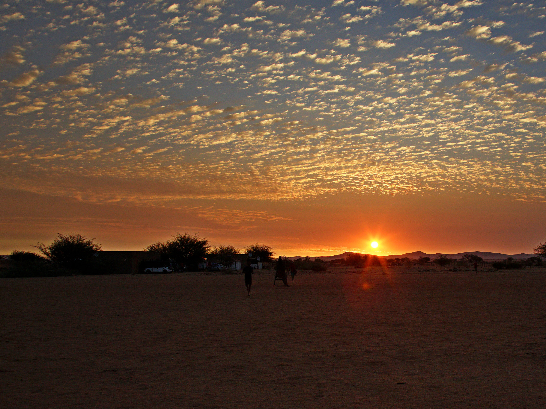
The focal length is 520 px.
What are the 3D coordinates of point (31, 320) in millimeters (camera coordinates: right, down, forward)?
(-7194, 3453, 15523)

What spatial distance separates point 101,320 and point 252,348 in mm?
6767

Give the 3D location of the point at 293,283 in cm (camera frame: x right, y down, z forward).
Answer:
(158, 596, 3885)

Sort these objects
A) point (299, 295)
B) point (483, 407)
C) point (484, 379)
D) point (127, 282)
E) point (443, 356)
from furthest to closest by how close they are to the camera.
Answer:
point (127, 282) > point (299, 295) > point (443, 356) > point (484, 379) > point (483, 407)

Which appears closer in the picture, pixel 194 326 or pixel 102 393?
pixel 102 393

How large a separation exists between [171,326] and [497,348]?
26.9 ft

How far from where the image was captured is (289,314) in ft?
54.9

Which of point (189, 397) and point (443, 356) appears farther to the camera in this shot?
point (443, 356)

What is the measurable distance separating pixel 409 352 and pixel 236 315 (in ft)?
25.6

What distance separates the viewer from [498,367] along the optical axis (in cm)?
855

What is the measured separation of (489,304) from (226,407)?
51.8 ft

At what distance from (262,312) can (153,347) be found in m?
7.00

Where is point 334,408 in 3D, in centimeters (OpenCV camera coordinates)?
(75, 250, 632)

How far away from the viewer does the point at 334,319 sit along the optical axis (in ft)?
50.4

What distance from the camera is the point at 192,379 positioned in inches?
314

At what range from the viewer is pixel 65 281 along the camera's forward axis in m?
43.0

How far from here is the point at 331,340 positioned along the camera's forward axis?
1151 cm

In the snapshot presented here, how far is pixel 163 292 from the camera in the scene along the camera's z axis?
28.6m

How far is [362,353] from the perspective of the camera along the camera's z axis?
32.9 ft

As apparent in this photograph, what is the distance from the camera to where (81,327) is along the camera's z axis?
14.0 metres

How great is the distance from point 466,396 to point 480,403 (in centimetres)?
37

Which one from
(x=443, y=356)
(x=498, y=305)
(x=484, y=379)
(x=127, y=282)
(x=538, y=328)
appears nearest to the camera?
(x=484, y=379)

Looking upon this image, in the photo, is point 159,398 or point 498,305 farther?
point 498,305
